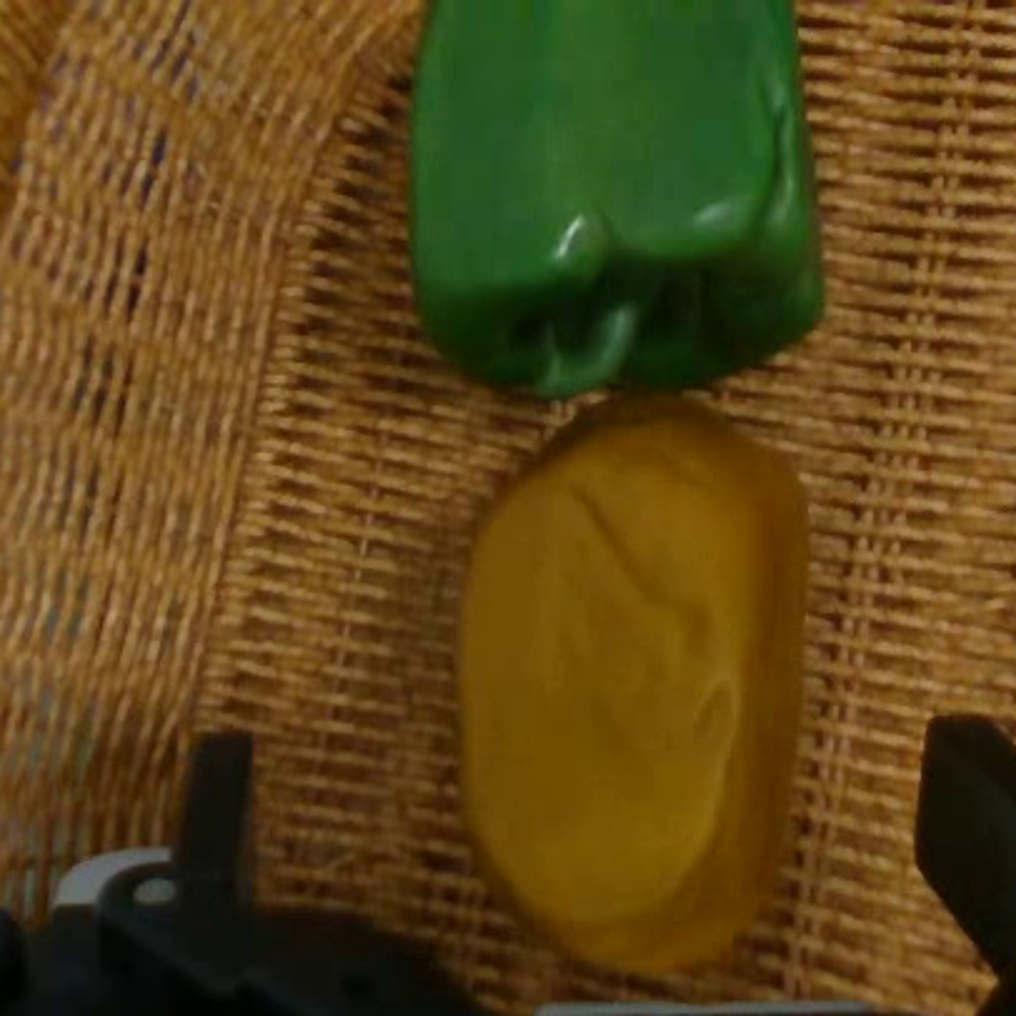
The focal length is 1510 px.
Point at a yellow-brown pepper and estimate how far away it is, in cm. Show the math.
Pixel: (634, 679)
Opposite edges: (618, 968), (640, 401)
Apparent span = sqrt((640 - 618)^2 + (968 - 401)^2) = 567 px
Real span ≈ 8.7 cm
Distance from the camera = focal length * real span / apparent span = 1510 * 8.7 / 567 = 23.2 cm
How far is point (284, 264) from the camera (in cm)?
30.0
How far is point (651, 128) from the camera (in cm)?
22.4
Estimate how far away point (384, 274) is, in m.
0.298
